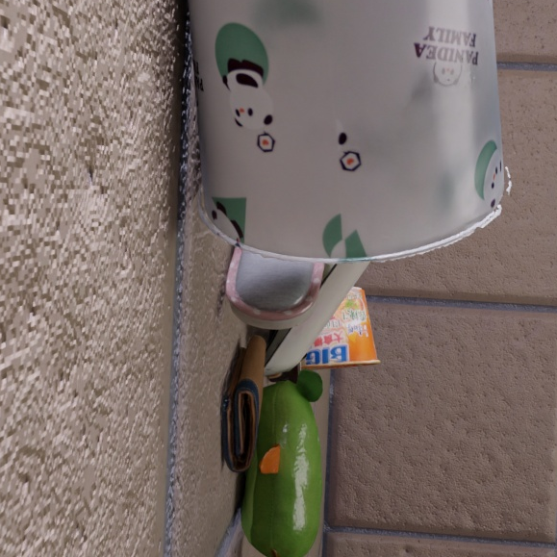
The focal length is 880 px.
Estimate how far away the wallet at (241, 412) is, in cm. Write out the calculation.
Edge pixels: (255, 334), (236, 473)
Real size: about 13.7 cm
Size in the image = sqrt((255 - 236)^2 + (473 - 334)^2) = 140 px
Depth = focal length * real size / size in the image = 880 * 13.7 / 140 = 86.1 cm
